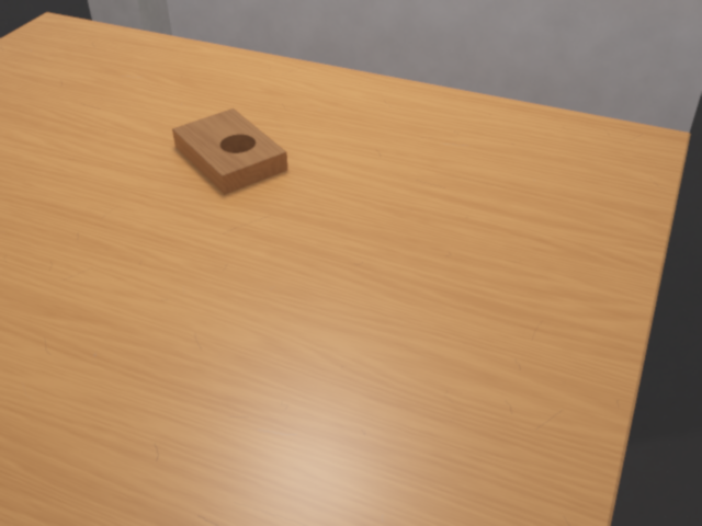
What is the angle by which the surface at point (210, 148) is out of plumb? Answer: 90 degrees.
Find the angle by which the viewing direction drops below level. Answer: 40 degrees.
